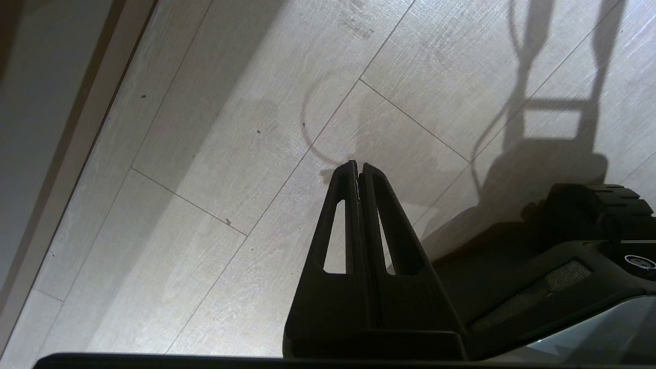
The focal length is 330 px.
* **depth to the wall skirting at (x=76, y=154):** 437 mm.
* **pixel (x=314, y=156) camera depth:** 452 mm.
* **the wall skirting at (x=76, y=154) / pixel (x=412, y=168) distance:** 447 mm.
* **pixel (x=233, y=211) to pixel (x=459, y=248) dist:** 341 mm.
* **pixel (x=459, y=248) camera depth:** 501 mm.
